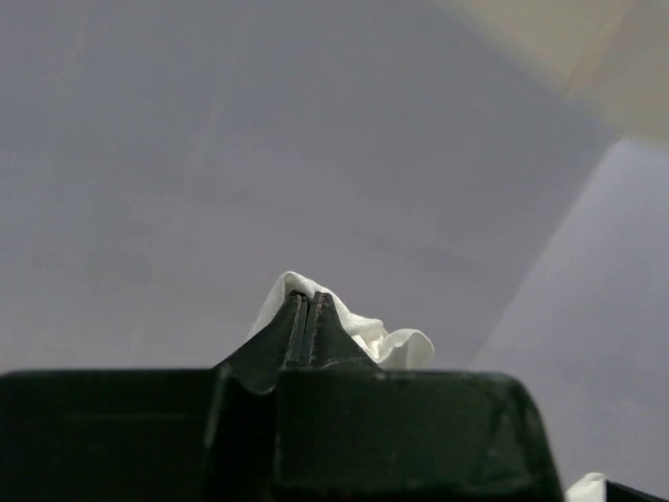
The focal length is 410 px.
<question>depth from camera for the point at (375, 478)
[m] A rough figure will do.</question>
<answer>Roughly 0.03 m</answer>
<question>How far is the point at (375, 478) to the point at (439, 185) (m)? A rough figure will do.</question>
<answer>Roughly 0.79 m</answer>
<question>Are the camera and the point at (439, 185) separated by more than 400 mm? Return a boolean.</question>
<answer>True</answer>
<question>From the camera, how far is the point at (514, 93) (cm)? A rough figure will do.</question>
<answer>Roughly 73 cm</answer>
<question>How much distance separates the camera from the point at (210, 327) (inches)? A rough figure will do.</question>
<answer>Roughly 31 in</answer>
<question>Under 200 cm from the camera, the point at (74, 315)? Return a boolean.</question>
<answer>True</answer>
